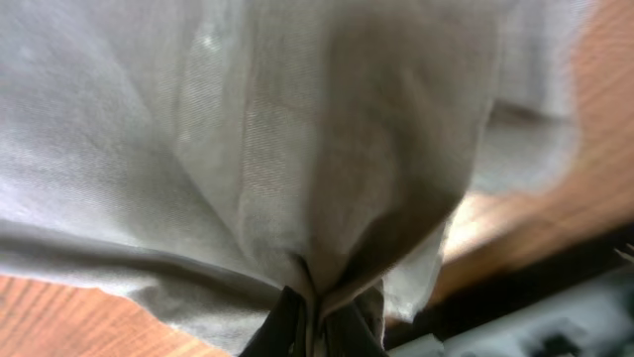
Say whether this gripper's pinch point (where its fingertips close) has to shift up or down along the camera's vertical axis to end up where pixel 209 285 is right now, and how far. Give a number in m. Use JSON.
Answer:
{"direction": "down", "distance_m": 0.022}

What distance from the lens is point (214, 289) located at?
17.0 cm

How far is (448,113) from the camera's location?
0.388ft

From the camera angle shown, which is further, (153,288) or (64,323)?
(64,323)

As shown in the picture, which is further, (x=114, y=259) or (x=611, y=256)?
(x=114, y=259)

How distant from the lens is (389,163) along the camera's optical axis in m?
0.12

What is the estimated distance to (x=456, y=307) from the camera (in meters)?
0.14

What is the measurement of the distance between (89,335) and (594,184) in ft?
0.95

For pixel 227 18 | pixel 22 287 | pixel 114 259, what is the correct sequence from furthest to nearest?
pixel 22 287 > pixel 114 259 > pixel 227 18

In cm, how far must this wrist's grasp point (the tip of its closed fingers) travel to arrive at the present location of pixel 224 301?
9.5

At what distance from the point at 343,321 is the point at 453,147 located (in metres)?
0.09

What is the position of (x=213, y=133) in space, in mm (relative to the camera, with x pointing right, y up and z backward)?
(-41, 18, -130)

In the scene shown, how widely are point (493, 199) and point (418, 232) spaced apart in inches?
1.39

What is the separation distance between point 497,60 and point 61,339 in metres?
0.29

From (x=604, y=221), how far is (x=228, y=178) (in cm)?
14.9

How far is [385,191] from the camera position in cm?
12.9

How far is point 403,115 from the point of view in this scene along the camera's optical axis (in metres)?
0.12

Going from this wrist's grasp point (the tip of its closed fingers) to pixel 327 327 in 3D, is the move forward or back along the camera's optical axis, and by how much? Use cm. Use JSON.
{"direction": "back", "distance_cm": 3.1}

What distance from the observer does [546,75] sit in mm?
113

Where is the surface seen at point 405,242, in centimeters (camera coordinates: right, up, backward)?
(3.9, -2.8, -13.6)

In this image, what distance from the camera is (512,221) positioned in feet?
0.46

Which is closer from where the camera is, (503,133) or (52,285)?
(503,133)

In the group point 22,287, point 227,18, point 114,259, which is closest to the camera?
point 227,18

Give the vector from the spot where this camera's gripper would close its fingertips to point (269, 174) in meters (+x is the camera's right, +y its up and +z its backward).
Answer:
(-0.018, 0.036, -0.040)

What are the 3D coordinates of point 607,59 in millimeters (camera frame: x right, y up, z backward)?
(101, 40, -110)

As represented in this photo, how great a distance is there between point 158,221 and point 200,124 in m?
0.06

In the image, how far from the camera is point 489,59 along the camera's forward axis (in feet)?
0.36
